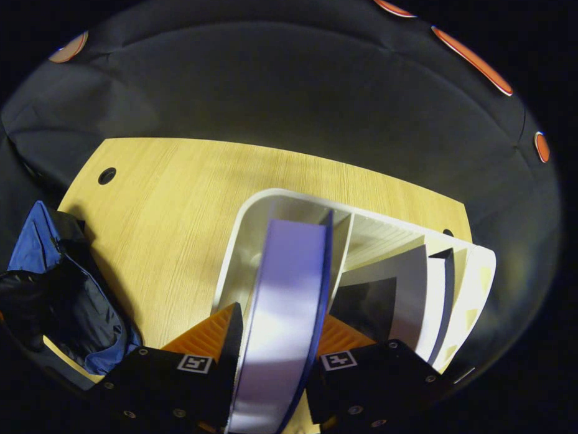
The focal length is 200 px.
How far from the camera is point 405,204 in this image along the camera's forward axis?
40.7cm

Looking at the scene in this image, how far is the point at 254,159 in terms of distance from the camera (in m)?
0.384

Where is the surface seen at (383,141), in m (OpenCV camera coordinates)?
(0.173, -0.151, 0.307)

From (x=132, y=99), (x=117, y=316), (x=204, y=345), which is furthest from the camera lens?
(x=132, y=99)

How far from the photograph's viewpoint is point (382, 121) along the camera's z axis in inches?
10.20

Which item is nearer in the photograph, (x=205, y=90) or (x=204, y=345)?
(x=204, y=345)

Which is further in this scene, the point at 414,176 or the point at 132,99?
the point at 414,176

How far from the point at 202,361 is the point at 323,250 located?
8.7 cm

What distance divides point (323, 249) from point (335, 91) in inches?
9.84

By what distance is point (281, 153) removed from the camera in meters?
0.401

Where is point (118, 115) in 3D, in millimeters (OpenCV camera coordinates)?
(-357, -261, 261)

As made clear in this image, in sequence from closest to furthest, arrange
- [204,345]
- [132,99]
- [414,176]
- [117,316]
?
[204,345]
[117,316]
[132,99]
[414,176]

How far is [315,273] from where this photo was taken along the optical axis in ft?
0.326

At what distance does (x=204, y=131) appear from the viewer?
35.4 centimetres

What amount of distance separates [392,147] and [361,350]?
366 millimetres

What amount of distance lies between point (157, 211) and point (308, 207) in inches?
11.39

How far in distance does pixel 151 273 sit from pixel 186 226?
11.2 cm

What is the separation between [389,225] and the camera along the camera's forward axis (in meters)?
0.157

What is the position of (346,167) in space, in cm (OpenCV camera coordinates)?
(12.9, -12.2, 41.7)

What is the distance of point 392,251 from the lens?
0.672ft

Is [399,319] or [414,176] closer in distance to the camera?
[399,319]

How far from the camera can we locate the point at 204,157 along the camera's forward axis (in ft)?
1.209

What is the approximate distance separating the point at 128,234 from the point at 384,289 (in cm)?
38.8
